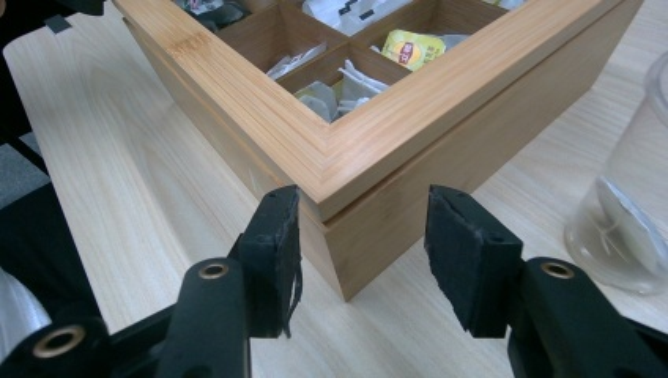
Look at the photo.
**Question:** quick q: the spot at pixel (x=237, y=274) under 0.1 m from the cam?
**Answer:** yes

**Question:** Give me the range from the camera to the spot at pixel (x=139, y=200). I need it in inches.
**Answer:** Around 9.1 in.

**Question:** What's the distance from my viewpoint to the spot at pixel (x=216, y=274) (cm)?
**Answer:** About 6.6 cm from the camera.

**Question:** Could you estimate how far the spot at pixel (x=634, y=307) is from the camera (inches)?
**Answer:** The depth is 6.2 in.

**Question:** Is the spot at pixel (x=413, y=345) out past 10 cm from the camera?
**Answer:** yes

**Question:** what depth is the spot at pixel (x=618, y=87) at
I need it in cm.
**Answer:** I'd say 23.8 cm.

